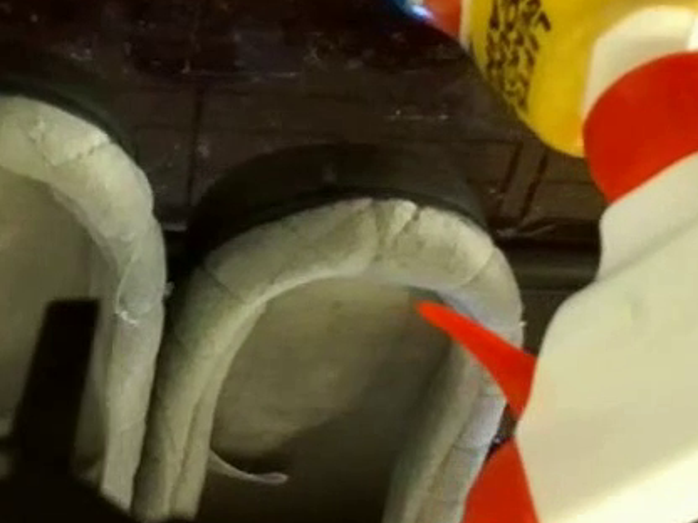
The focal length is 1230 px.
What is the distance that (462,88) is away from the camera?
0.499 metres

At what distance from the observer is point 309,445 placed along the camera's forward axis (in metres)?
0.343

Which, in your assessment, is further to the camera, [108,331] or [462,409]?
[462,409]

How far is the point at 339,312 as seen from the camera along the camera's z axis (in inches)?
11.66

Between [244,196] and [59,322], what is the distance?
144 mm

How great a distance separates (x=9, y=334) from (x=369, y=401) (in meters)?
0.094

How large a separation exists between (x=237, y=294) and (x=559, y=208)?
309mm

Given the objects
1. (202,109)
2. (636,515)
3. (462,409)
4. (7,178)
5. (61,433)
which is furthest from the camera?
(202,109)

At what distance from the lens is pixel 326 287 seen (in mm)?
289

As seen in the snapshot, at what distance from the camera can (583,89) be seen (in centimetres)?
23.7

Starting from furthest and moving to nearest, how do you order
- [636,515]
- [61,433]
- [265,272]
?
1. [265,272]
2. [636,515]
3. [61,433]

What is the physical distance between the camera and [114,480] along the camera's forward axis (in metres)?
0.305

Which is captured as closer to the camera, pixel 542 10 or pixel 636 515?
pixel 636 515

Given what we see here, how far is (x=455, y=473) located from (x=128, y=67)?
224 millimetres

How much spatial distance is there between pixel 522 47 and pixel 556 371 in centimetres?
7.4

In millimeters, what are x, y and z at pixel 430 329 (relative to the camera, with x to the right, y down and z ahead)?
(19, 16, 296)

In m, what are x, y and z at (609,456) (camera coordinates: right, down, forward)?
(0.040, 0.030, 0.202)

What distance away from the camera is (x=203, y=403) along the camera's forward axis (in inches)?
11.94

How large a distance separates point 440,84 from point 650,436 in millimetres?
313

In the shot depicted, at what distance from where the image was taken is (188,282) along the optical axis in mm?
281

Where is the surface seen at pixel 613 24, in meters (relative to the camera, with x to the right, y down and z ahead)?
(0.048, -0.044, 0.233)

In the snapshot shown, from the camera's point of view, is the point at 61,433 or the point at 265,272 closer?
the point at 61,433

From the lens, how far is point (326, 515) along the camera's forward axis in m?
0.352
